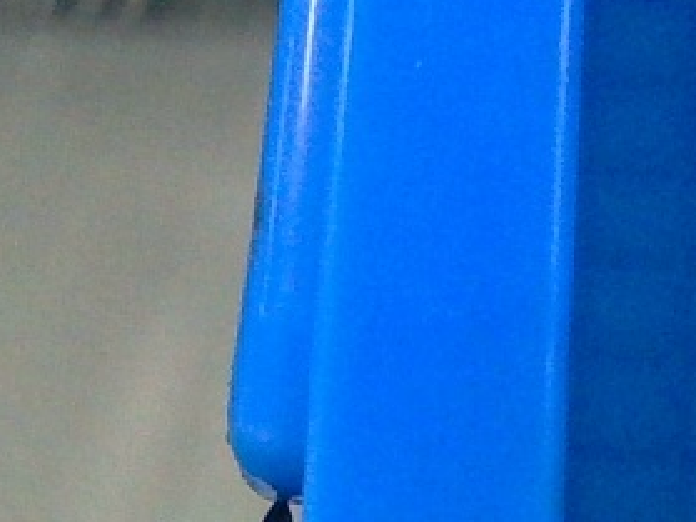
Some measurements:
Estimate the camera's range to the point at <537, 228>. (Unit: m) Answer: 0.065 metres
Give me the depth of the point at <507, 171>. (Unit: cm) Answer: 6.6 centimetres
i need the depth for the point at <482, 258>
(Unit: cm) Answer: 6.5 centimetres
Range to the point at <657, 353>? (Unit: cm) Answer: 21.9 centimetres
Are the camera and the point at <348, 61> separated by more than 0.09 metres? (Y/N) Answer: N
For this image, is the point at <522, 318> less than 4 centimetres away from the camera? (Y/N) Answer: N
